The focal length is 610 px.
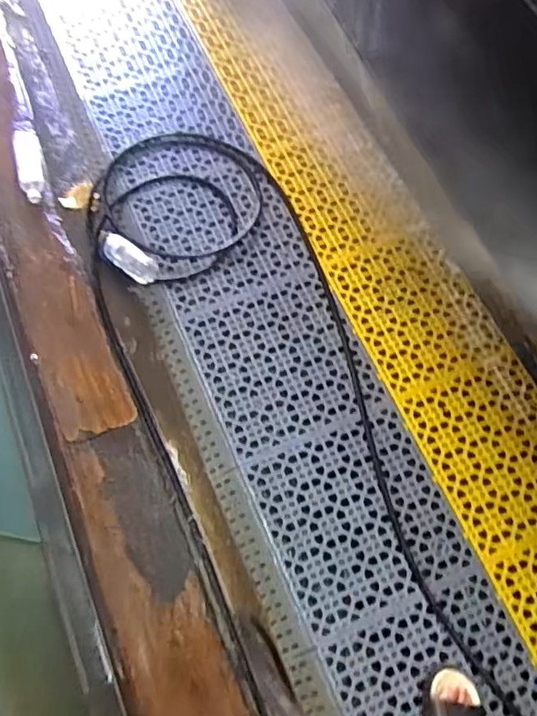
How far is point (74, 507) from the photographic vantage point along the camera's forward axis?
4.292 feet

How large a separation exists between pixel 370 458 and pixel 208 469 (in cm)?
37.1

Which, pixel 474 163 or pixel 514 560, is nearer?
pixel 474 163

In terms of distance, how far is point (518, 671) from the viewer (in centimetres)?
125.7

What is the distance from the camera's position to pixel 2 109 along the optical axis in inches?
55.86

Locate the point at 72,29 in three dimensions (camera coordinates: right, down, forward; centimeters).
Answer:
(-48.6, -81.7, 149.0)

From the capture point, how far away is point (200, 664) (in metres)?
1.248

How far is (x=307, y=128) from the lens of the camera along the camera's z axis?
1603 mm

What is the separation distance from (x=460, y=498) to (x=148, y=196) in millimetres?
1024

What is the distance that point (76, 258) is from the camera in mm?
1448

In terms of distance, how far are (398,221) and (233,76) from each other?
578 mm

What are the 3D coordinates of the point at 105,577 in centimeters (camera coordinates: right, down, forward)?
(-34.7, 46.7, 129.9)

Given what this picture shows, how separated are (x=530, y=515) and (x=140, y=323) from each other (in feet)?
3.263

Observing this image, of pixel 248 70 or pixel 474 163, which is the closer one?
pixel 474 163

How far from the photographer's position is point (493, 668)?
1256mm

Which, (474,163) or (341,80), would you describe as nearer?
(474,163)

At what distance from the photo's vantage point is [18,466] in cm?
115.1

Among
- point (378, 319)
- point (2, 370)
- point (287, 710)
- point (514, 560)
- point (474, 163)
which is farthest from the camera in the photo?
point (378, 319)

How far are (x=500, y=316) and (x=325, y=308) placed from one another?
1.385 ft

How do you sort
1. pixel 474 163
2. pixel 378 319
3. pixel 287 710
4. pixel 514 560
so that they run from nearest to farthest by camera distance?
pixel 287 710 < pixel 474 163 < pixel 514 560 < pixel 378 319

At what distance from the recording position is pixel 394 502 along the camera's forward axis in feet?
4.479

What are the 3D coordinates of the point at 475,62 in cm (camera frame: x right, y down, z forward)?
(29.8, -42.6, 87.3)

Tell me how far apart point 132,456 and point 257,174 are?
30.17 inches
